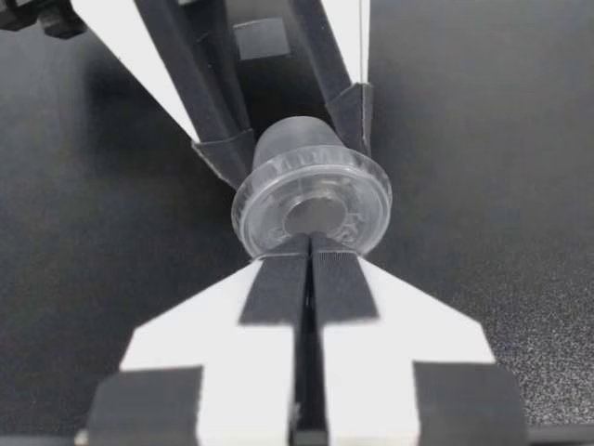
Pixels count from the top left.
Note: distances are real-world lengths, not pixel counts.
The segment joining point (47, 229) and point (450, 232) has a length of 5 inches.
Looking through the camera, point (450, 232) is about 8 inches away.
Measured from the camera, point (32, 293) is 7 inches away.
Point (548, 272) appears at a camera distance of 7 inches.
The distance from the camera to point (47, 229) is 8 inches.
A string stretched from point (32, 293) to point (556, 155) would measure 7 inches.
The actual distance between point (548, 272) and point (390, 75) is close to 4 inches.
